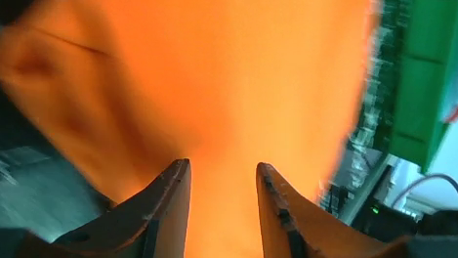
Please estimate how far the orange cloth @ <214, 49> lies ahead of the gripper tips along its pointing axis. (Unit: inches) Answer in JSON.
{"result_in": 1.7}

